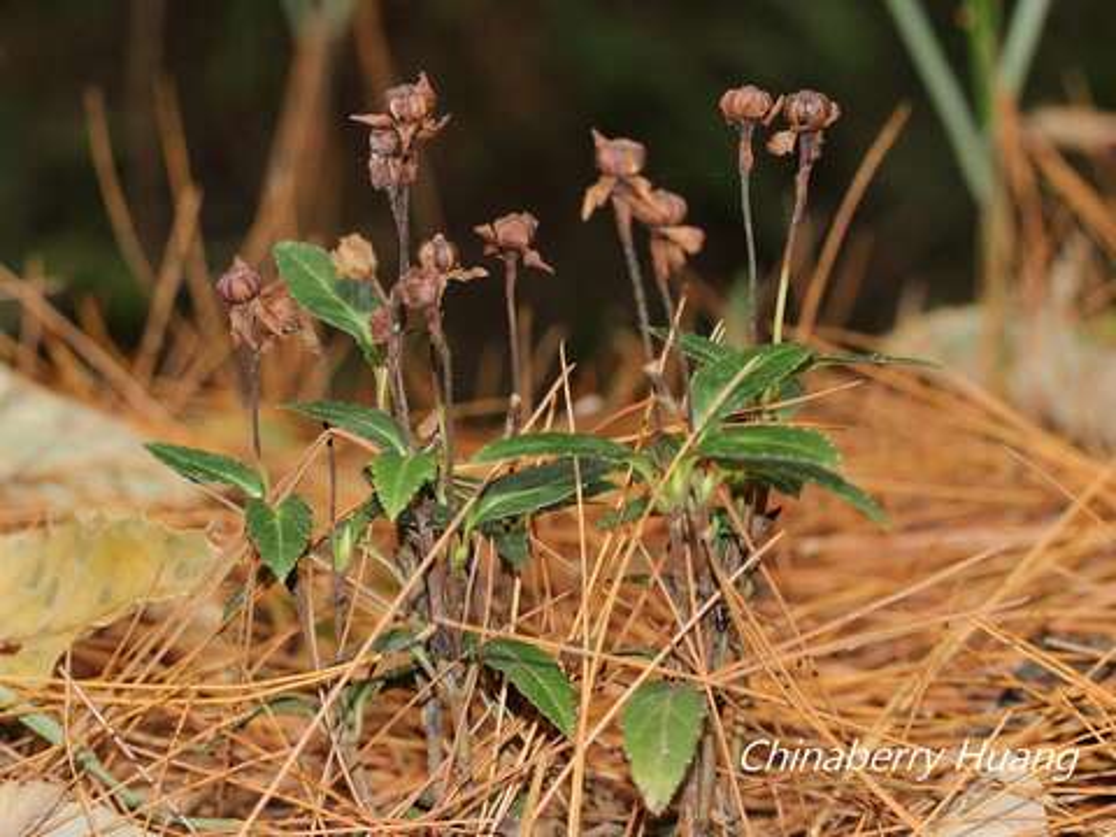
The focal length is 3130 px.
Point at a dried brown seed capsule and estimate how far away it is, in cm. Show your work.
Pixel: (512, 238)
Edge pixels: (482, 224), (552, 268)
Size in pixels = sqrt((552 - 482)^2 + (268 - 224)^2) = 83 px
Actual size ≈ 1.2 cm
Depth = focal length * actual size / size in pixels = 3130 * 1.2 / 83 = 45.3 cm
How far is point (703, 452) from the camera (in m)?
0.45
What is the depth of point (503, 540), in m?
0.47
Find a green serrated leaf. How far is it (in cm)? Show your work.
Pixel: (787, 461)
Edge pixels: (710, 433), (884, 514)
Size in pixels = sqrt((884 - 710)^2 + (514 - 433)^2) = 192 px
Actual size ≈ 2.7 cm
Depth = focal length * actual size / size in pixels = 3130 * 2.7 / 192 = 44.0 cm
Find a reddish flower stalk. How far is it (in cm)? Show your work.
Pixel: (398, 180)
Edge pixels: (403, 87), (403, 426)
Size in pixels = 426 - 87 = 339 px
Actual size ≈ 4.9 cm
Depth = focal length * actual size / size in pixels = 3130 * 4.9 / 339 = 45.2 cm
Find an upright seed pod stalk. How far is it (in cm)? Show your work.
Pixel: (745, 122)
Edge pixels: (747, 84), (754, 342)
Size in pixels = sqrt((754 - 747)^2 + (342 - 84)^2) = 258 px
Actual size ≈ 3.8 cm
Depth = focal length * actual size / size in pixels = 3130 * 3.8 / 258 = 46.1 cm
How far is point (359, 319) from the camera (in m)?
0.47
